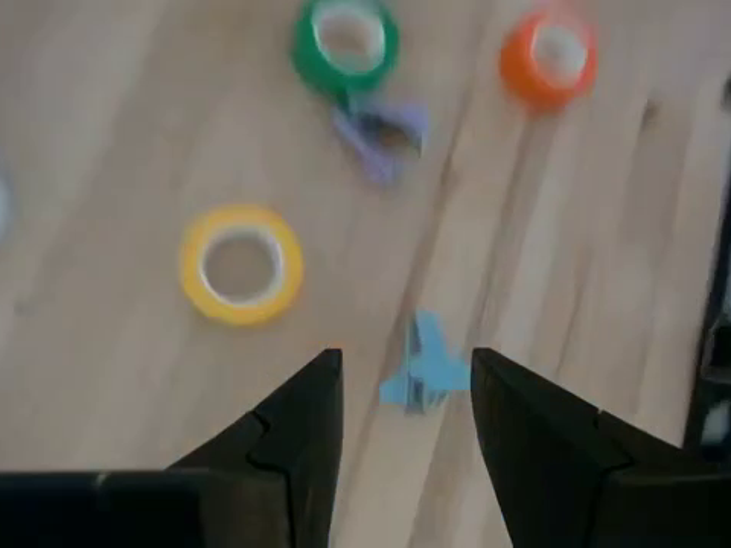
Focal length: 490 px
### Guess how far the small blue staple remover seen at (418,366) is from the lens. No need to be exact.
25 cm

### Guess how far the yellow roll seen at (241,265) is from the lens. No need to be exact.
27 cm

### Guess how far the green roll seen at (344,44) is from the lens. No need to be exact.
29 cm

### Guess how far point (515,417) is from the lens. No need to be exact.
8 cm

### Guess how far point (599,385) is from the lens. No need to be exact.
33 cm

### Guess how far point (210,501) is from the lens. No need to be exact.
4 cm

